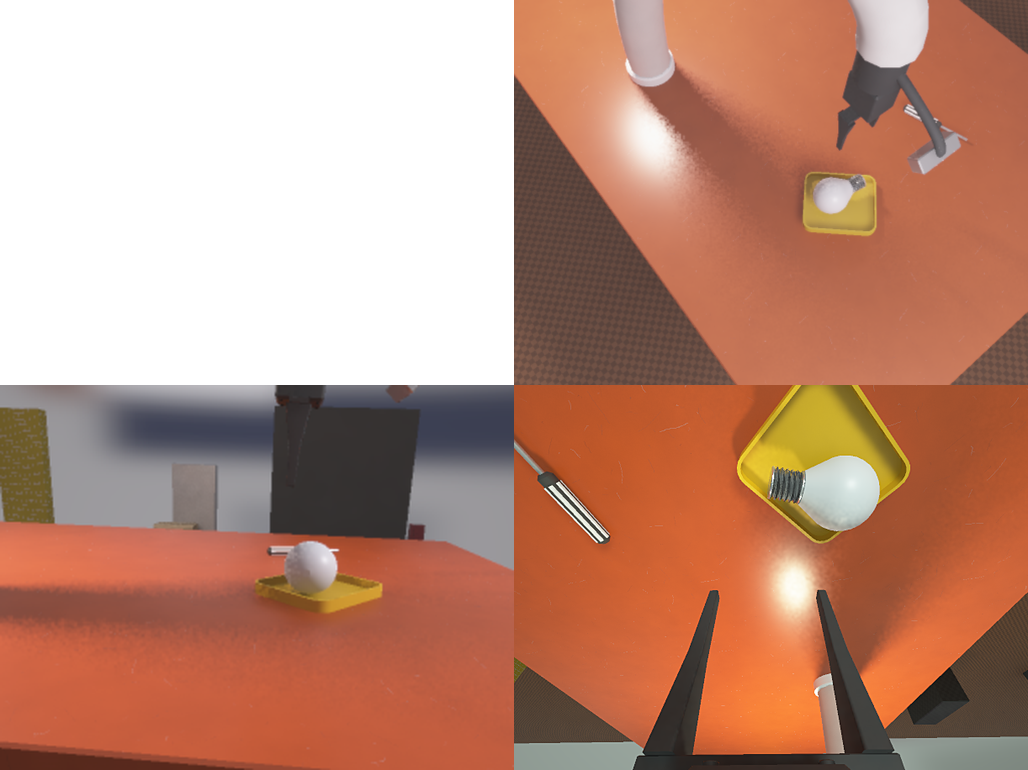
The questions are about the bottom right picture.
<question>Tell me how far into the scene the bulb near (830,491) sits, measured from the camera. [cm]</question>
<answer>18 cm</answer>
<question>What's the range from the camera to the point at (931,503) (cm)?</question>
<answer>24 cm</answer>
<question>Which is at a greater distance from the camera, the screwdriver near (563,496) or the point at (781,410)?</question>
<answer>The screwdriver near (563,496)</answer>
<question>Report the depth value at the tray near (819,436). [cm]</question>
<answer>20 cm</answer>
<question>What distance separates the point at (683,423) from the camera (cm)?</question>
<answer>19 cm</answer>
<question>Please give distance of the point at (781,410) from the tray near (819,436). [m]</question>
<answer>0.04 m</answer>
